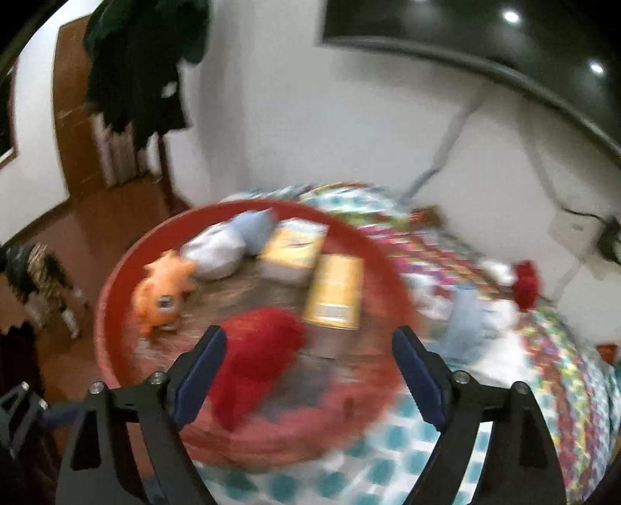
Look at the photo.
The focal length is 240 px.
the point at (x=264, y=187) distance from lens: 0.493 metres
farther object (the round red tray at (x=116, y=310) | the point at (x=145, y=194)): the point at (x=145, y=194)
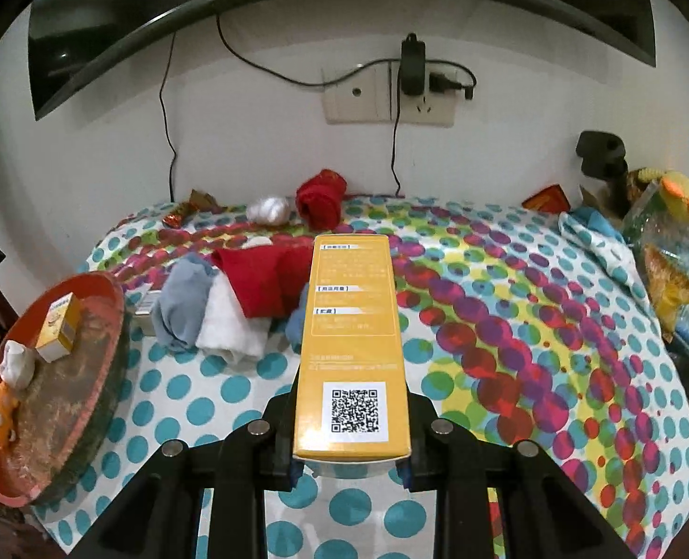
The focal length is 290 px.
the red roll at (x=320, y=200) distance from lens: 0.330 metres
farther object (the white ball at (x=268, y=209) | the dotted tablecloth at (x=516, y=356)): the white ball
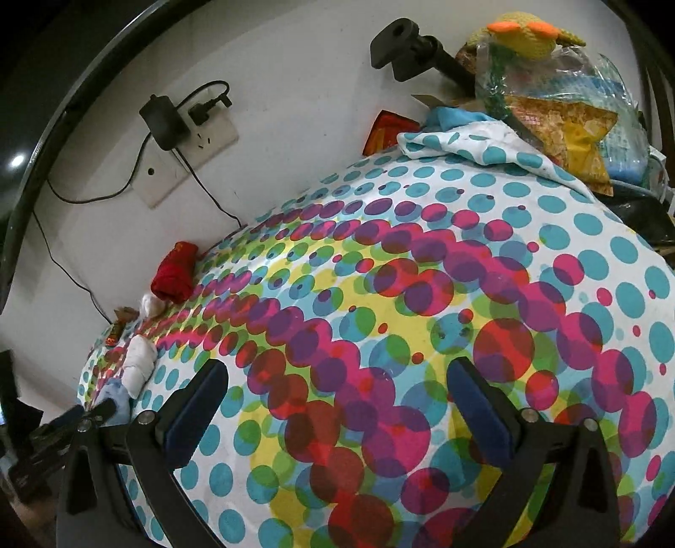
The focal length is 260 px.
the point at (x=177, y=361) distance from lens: 0.228 metres
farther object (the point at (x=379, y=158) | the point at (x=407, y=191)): the point at (x=379, y=158)
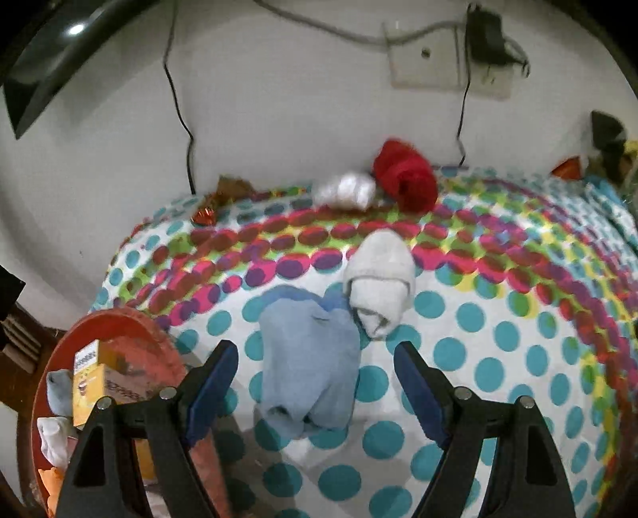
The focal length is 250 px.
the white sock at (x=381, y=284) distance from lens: 0.154 metres
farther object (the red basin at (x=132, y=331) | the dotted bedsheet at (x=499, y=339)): the red basin
